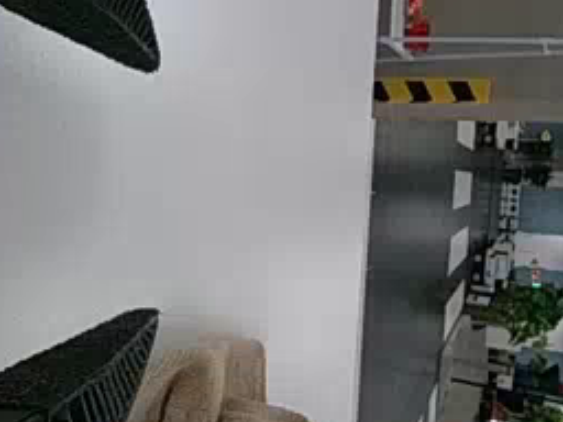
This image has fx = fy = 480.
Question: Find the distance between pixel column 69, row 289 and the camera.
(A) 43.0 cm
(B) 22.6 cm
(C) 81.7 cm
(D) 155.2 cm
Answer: B

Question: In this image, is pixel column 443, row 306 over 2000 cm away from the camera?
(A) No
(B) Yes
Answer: A

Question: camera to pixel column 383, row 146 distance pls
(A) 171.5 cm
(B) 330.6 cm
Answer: B

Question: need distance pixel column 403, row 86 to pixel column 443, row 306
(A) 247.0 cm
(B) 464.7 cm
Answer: B

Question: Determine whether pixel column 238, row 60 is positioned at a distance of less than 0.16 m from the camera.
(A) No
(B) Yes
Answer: A

